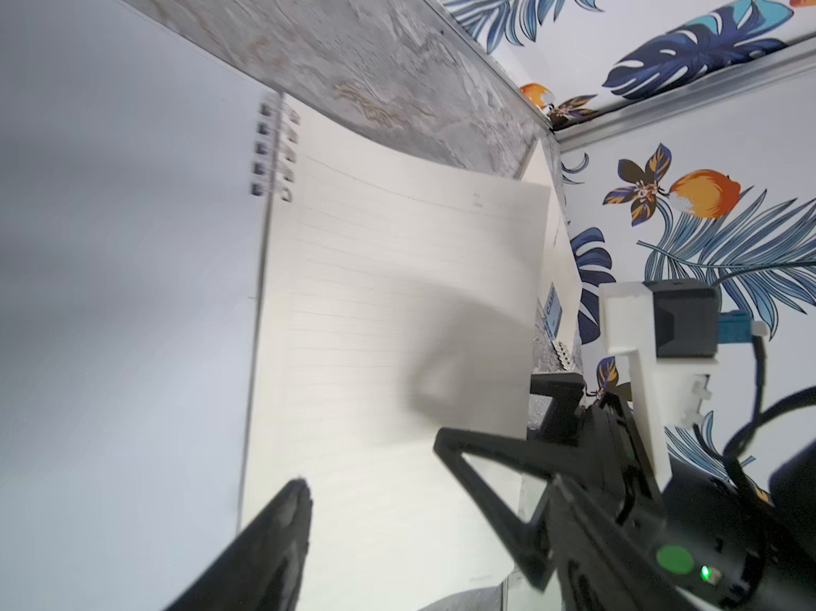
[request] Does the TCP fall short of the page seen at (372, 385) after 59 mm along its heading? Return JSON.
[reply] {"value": true}
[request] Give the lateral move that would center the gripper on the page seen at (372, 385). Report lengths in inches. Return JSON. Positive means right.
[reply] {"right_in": -1.5}
